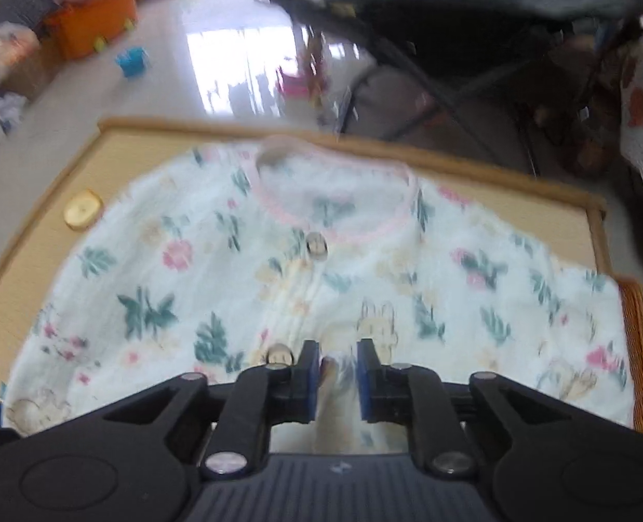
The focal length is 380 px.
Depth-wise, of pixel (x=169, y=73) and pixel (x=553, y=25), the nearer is pixel (x=553, y=25).
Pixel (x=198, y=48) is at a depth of 150.6cm.
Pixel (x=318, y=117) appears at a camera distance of 111.3cm.
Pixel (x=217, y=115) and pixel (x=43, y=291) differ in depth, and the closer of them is pixel (x=43, y=291).
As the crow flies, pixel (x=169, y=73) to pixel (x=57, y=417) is 155.3cm.
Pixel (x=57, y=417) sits 17.2cm from the camera.
